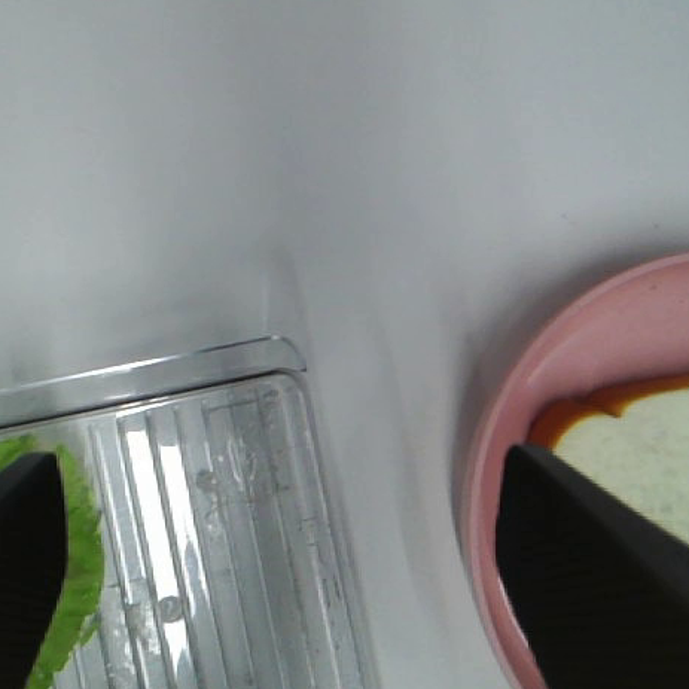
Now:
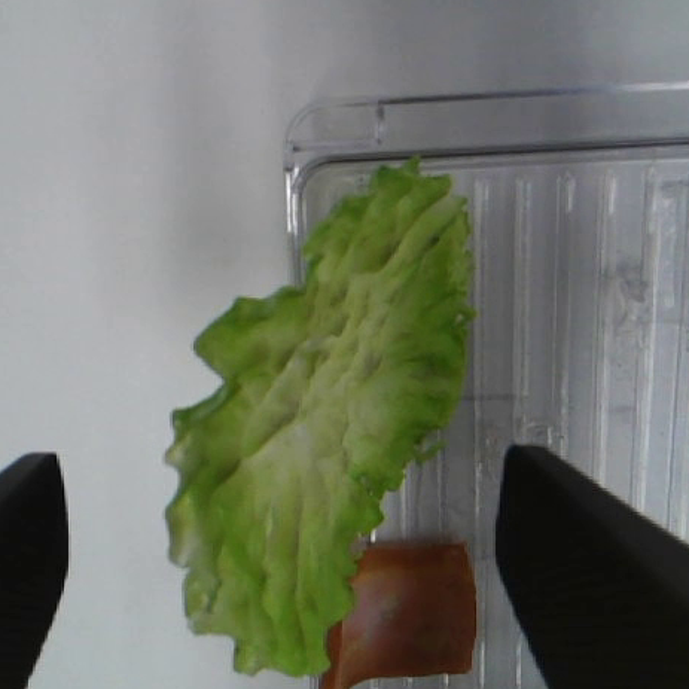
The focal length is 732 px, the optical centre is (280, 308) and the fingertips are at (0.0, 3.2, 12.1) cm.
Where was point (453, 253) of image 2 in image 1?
[65, 481]
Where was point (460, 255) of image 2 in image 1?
[72, 481]
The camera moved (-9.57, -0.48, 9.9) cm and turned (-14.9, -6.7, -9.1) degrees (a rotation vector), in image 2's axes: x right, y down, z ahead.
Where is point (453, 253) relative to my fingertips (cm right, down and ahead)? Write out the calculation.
Same point in image 1: (65, 481)
Lens distortion: small
Corrected for the turn = (65, 481) rotated by (14.9, 6.7, 9.1) degrees = (150, 258)
Disparity in x = 150 − 453 = -303 px
Pixels from centre = 150 − 280 = -130 px
Depth = (focal length × move right − pixels from centre × move ahead) ÷ disparity = (732 × (-9.57) − (-130) × 9.9) ÷ (-303) = (-7005.24 − (-1287)) ÷ (-303) = -5718.24 ÷ (-303) = 18.9 cm
Right of the camera = (x − centre x) × depth ÷ focal length = (453 − 280) × 18.9 ÷ 732 = 4.5 cm
Down from the camera = (y − centre y) × depth ÷ focal length = (253 − 308) × 18.9 ÷ 732 = -1.4 cm
Offset = (right, down, depth) − fingertips = (4.5, -1.4, 18.9) − (0.0, 3.2, 12.1) = (4.5, -4.6, 6.8) cm
Between the fingers? no
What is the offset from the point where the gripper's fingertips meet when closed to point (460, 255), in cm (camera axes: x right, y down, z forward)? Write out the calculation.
Same point in image 1: (72, 481)
Lens distortion: small
Corrected for the turn = (72, 481) rotated by (14.9, 6.7, 9.1) degrees = (157, 260)
Disparity in x = 157 − 460 = -303 px
Pixels from centre = 157 − 280 = -123 px
Depth = (focal length × move right − pixels from centre × move ahead) ÷ disparity = (732 × (-9.57) − (-123) × 9.9) ÷ (-303) = (-7005.24 − (-1217.7)) ÷ (-303) = -5787.54 ÷ (-303) = 19.1 cm
Right of the camera = (x − centre x) × depth ÷ focal length = (460 − 280) × 19.1 ÷ 732 = 4.7 cm
Down from the camera = (y − centre y) × depth ÷ focal length = (255 − 308) × 19.1 ÷ 732 = -1.4 cm
Offset = (right, down, depth) − fingertips = (4.7, -1.4, 19.1) − (0.0, 3.2, 12.1) = (4.7, -4.6, 7.0) cm
Between the fingers? no
